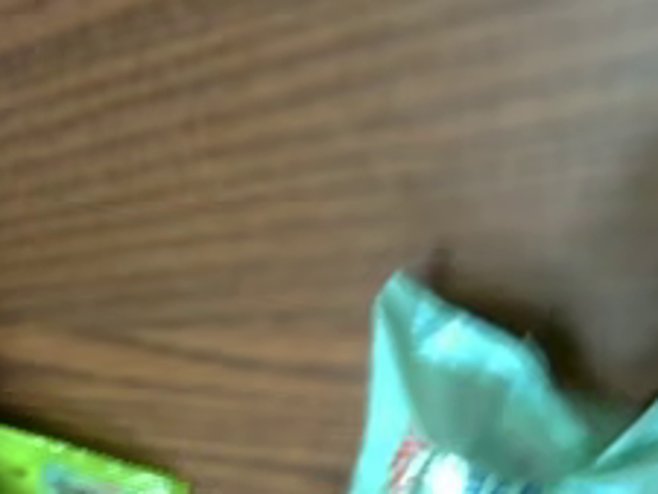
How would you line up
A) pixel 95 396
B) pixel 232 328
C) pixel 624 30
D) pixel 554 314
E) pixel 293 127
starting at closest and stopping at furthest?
pixel 624 30 < pixel 554 314 < pixel 293 127 < pixel 232 328 < pixel 95 396

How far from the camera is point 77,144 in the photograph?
0.27 m

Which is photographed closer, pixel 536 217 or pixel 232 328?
pixel 536 217

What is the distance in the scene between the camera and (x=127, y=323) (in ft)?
0.91

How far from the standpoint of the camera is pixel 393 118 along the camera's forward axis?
0.739ft

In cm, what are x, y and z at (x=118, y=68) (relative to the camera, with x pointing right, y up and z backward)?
(-5.4, 4.6, -25.8)

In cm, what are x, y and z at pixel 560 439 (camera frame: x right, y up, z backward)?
(5.1, -4.3, -20.3)

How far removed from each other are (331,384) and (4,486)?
11.9cm

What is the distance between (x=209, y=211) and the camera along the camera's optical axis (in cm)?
25.5

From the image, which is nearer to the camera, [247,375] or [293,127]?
[293,127]

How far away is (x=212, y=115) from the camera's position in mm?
248

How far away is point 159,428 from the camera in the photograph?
0.28m

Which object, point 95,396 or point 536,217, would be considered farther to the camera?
point 95,396

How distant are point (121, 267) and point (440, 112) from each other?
0.348 feet

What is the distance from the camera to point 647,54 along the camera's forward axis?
0.20 m

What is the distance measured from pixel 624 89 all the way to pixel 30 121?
16.4 centimetres

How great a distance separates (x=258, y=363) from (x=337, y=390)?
0.079 ft

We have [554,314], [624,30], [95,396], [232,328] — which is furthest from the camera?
[95,396]

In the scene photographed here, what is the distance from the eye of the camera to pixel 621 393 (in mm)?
214

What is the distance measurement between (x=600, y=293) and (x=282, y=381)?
3.59 inches

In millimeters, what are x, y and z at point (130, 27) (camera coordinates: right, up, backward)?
(-50, 55, -253)

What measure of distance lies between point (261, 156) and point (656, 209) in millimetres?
98

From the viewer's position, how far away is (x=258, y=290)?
0.833ft
